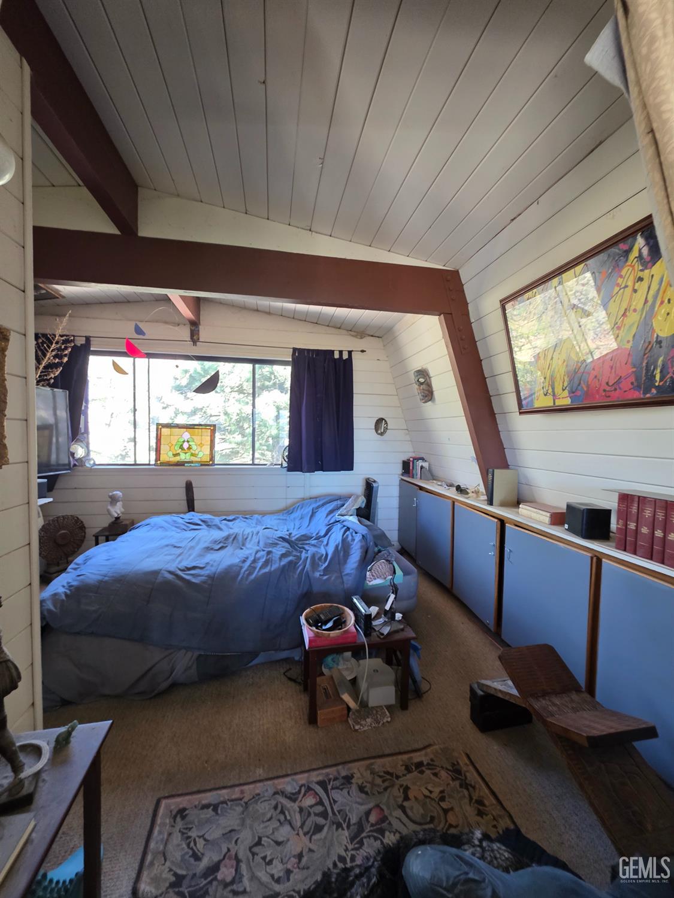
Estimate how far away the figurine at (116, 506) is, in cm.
291.8
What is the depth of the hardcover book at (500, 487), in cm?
228.9
